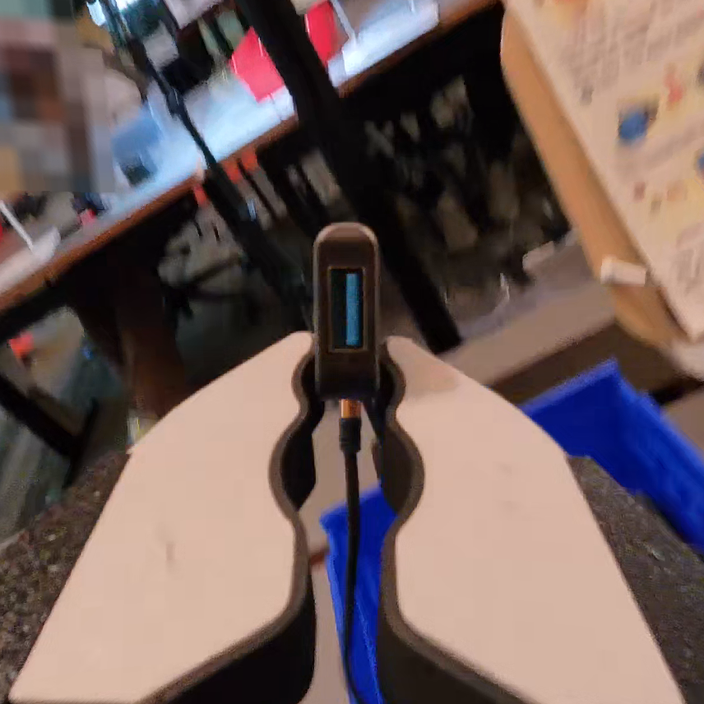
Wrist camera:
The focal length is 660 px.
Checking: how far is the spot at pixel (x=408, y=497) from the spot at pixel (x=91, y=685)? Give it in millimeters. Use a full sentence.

The actual distance between the spot at pixel (x=408, y=497) and the spot at pixel (x=91, y=685) is close to 48 millimetres.

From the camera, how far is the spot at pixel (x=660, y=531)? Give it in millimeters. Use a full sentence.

The photo places the spot at pixel (x=660, y=531) at a depth of 81 millimetres.

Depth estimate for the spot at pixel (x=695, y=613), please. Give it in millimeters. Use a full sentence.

From where the picture was taken, the spot at pixel (x=695, y=613) is about 70 millimetres away.

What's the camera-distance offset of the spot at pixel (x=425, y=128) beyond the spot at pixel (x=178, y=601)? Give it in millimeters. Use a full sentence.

The difference in camera distance, the spot at pixel (x=425, y=128) minus the spot at pixel (x=178, y=601), is 2235 millimetres.

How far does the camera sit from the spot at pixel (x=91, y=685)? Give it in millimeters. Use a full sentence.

The camera is separated from the spot at pixel (x=91, y=685) by 62 millimetres.

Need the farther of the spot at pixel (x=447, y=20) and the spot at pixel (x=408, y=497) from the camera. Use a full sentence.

Comparing the spot at pixel (x=408, y=497) and the spot at pixel (x=447, y=20), the more distant object is the spot at pixel (x=447, y=20).

